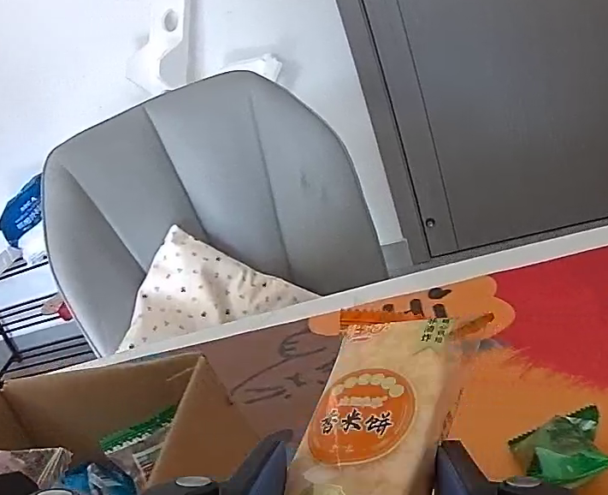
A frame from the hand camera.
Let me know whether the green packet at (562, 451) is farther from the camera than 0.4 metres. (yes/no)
No.
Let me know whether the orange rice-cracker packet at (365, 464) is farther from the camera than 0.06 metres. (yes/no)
Yes.
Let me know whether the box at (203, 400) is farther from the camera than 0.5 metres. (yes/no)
No.
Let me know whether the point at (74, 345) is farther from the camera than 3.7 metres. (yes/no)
No.
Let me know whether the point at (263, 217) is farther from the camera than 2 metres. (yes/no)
No.
